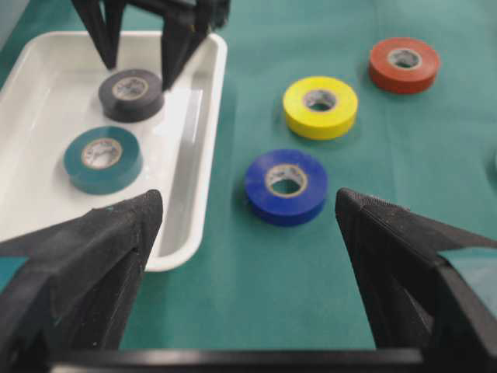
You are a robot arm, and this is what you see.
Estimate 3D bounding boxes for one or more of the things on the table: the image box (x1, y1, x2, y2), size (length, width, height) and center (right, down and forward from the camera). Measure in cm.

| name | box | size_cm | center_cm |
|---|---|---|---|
| blue tape roll | [245, 149, 328, 226] | [7.4, 7.1, 1.9] | [3.3, 0.2, 44.8] |
| blue tape roll | [64, 127, 142, 194] | [6.8, 6.7, 2.5] | [-13.7, -2.2, 47.0] |
| yellow tape roll | [283, 76, 358, 140] | [7.4, 7.2, 1.9] | [7.3, -7.9, 50.8] |

